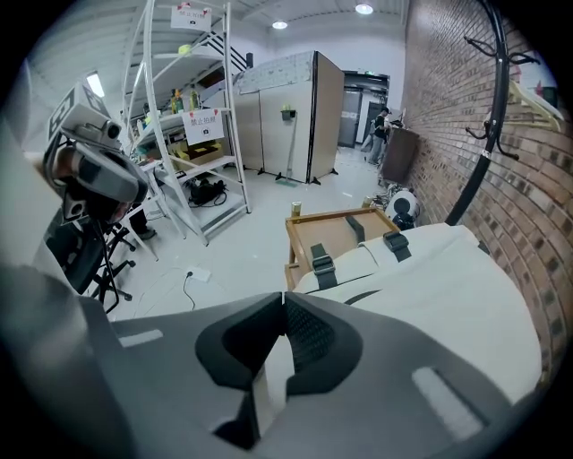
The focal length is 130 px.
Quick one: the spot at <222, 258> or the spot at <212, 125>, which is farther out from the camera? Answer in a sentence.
From the camera's viewpoint, the farther of the spot at <212, 125> and the spot at <222, 258> is the spot at <222, 258>.
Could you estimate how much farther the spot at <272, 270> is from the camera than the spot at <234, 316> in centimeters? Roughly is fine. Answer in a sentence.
The depth of the spot at <272, 270> exceeds that of the spot at <234, 316> by 90 centimeters.
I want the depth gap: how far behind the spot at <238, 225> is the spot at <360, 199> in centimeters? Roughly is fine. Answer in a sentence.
The distance from the camera to the spot at <360, 199> exceeds that to the spot at <238, 225> by 44 centimeters.
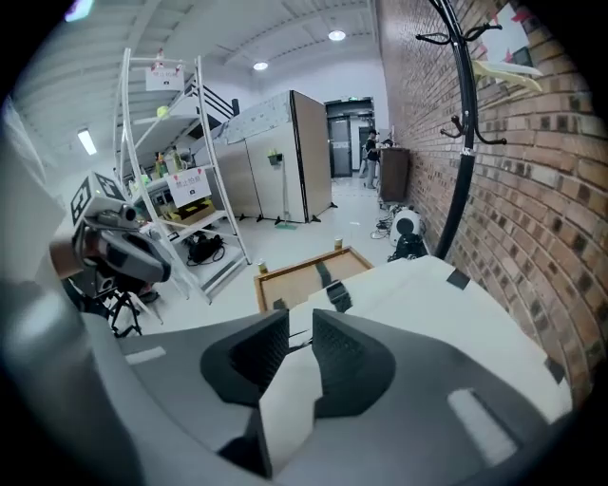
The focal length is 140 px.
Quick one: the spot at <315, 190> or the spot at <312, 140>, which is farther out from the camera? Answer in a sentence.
From the camera's viewpoint, the farther of the spot at <312, 140> and the spot at <315, 190> is the spot at <315, 190>.
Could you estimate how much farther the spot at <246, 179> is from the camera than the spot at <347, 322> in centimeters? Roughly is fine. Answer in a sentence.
The depth of the spot at <246, 179> exceeds that of the spot at <347, 322> by 217 centimeters.
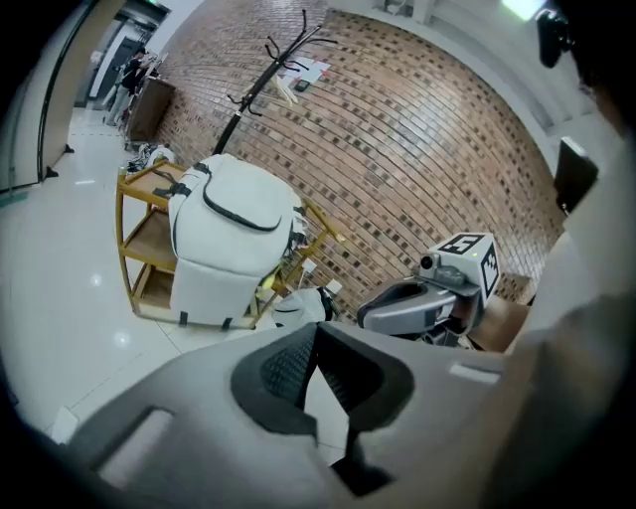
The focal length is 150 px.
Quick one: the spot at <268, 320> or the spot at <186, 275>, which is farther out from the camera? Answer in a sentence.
From the camera's viewpoint, the farther of the spot at <186, 275> and the spot at <268, 320> is the spot at <268, 320>.
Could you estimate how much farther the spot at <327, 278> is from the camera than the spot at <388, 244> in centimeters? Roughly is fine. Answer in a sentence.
The depth of the spot at <327, 278> exceeds that of the spot at <388, 244> by 17 centimeters.
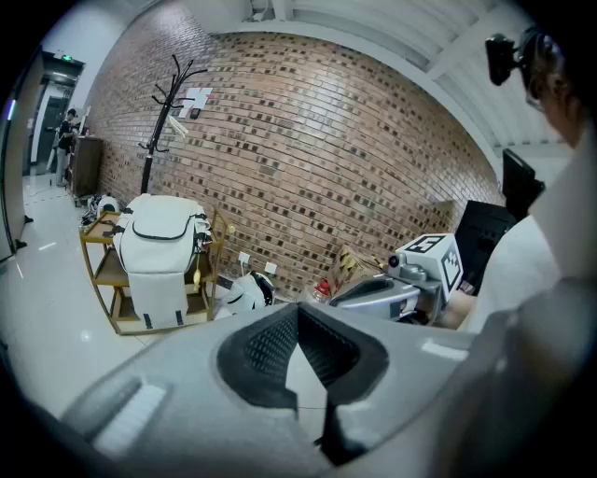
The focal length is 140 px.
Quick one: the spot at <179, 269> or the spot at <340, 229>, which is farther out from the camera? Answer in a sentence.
From the camera's viewpoint, the farther of the spot at <340, 229> and the spot at <179, 269> is the spot at <340, 229>.
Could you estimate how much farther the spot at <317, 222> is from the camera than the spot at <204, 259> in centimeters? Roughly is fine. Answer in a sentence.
The depth of the spot at <317, 222> exceeds that of the spot at <204, 259> by 27 centimeters.
